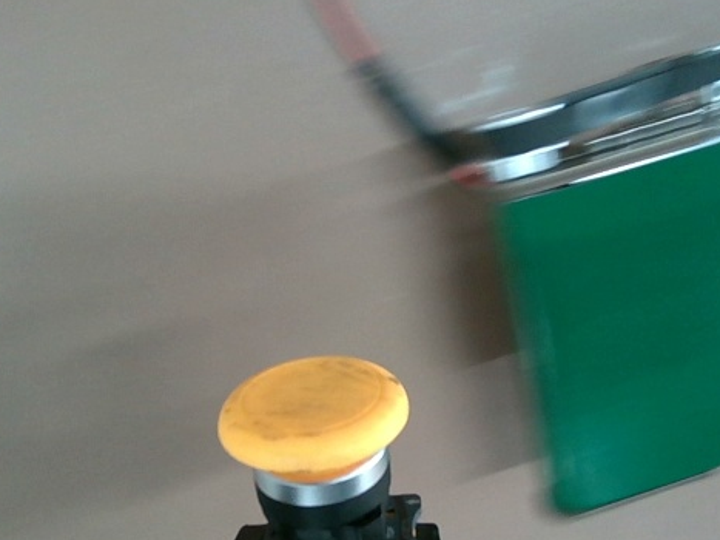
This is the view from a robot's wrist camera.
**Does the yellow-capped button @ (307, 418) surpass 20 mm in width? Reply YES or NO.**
YES

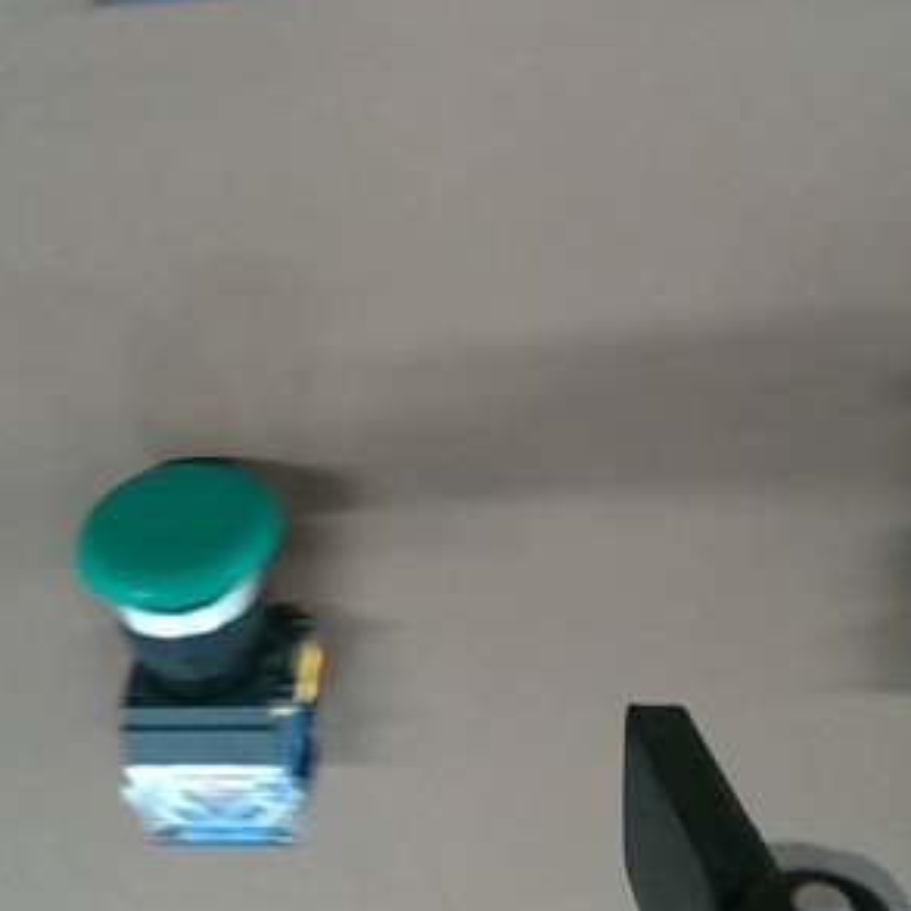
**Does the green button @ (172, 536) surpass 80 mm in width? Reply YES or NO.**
NO

